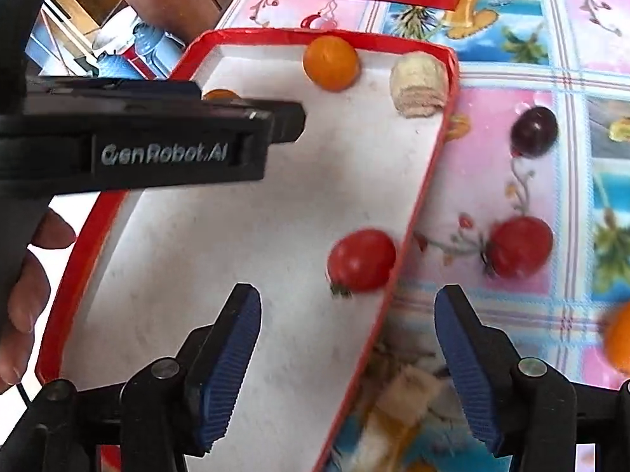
Operator: Suppose the image is cut down the middle and the two halves trade places. Would the part of the red-rimmed white tray @ (156, 263) then sit in the left-hand half?
Robot: no
Operator: Sharing only one half of the picture, left or right, which half would mostly leave out the red-rimmed white tray @ (156, 263)?
Robot: right
